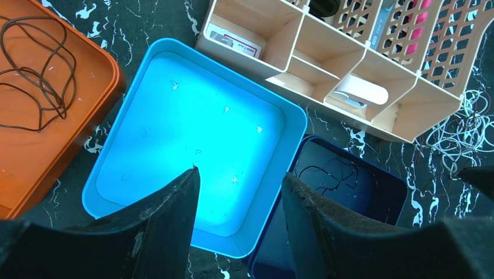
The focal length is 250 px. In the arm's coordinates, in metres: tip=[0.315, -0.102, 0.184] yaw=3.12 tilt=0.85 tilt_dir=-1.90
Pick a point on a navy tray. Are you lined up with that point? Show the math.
Navy tray: at (402, 186)
Where the gripper would land, going straight down: (196, 146)
Error right in the picture ≈ 0.272 m
Error up in the picture ≈ -0.058 m
Picture right, in the arm's axes = (cos(yaw), sin(yaw)) = (cos(3.12), sin(3.12)) = (-1.000, 0.022)
Picture up, in the arm's axes = (-sin(yaw), cos(yaw)) = (-0.022, -1.000)
Move = error right · picture right + error up · picture up = 0.272 · (-1.000, 0.022) + (-0.058) · (-0.022, -1.000) = (-0.271, 0.064) m
Target = tip + move = (0.315, -0.102) + (-0.271, 0.064) = (0.044, -0.038) m
Distance to move = √((-0.271)² + 0.064²) = 0.278 m
Lined up (within 0.02 m)? 0.278 ≥ 0.02, so no
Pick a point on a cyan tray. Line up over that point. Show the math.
Cyan tray: at (300, 116)
Where the gripper would land, going straight down: (196, 146)
Error right in the picture ≈ 0.112 m
Error up in the picture ≈ 0.036 m
Picture right, in the arm's axes = (cos(yaw), sin(yaw)) = (cos(3.12), sin(3.12)) = (-1.000, 0.022)
Picture up, in the arm's axes = (-sin(yaw), cos(yaw)) = (-0.022, -1.000)
Move = error right · picture right + error up · picture up = 0.112 · (-1.000, 0.022) + 0.036 · (-0.022, -1.000) = (-0.113, -0.034) m
Target = tip + move = (0.315, -0.102) + (-0.113, -0.034) = (0.202, -0.136) m
Distance to move = √((-0.113)² + (-0.034)²) = 0.118 m
Lined up already (within 0.02 m)? 0.118 ≥ 0.02, so no
